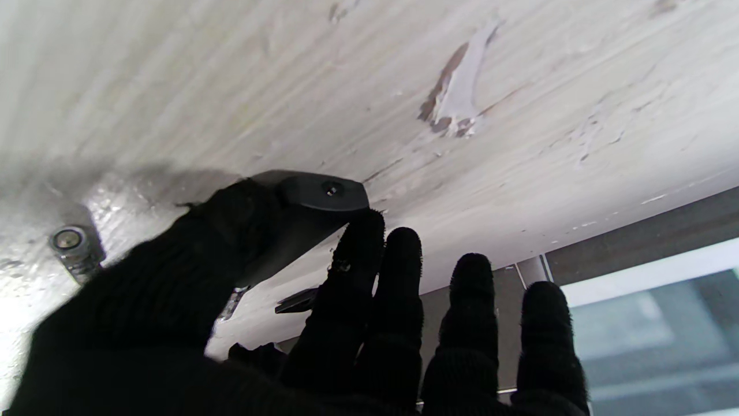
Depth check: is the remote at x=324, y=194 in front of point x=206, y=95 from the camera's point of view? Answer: no
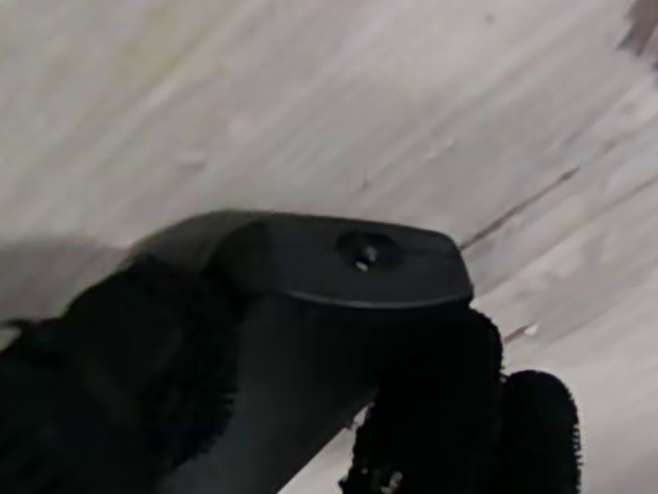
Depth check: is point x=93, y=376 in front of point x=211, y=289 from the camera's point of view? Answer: yes
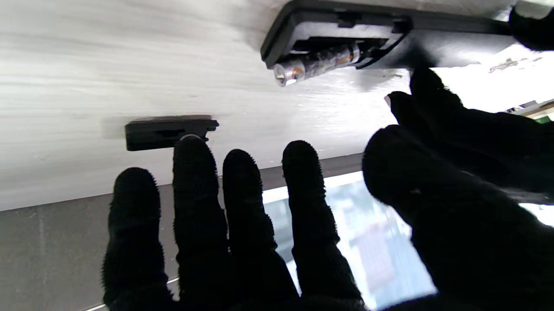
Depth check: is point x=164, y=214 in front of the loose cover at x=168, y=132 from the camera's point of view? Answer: no
